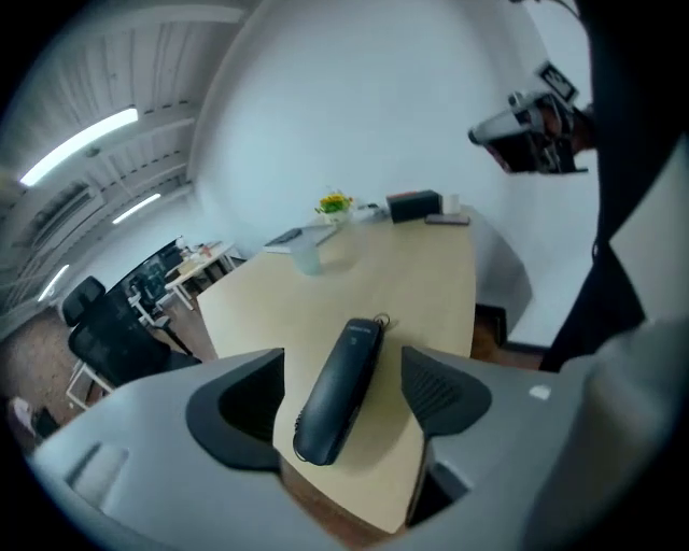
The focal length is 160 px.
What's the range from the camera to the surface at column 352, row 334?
20.2 cm.
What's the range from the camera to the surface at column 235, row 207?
200.8 cm.
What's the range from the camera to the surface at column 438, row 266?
34.8 cm.
